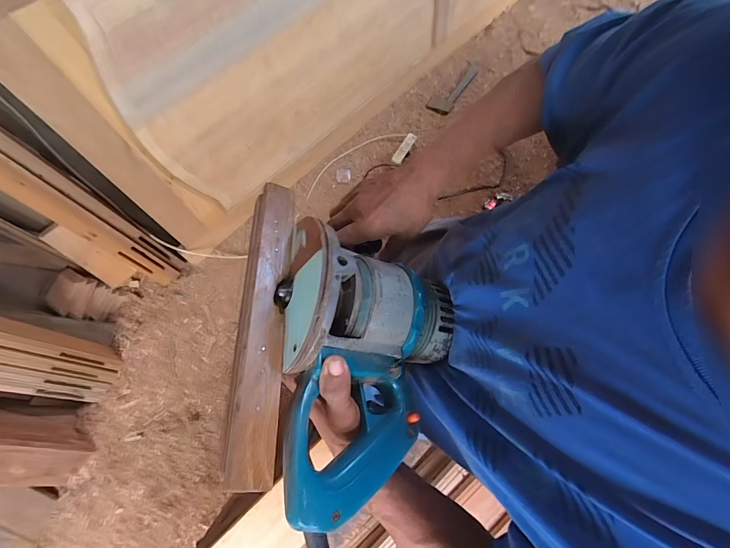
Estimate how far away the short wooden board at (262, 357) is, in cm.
32.7
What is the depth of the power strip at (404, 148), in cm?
141.9
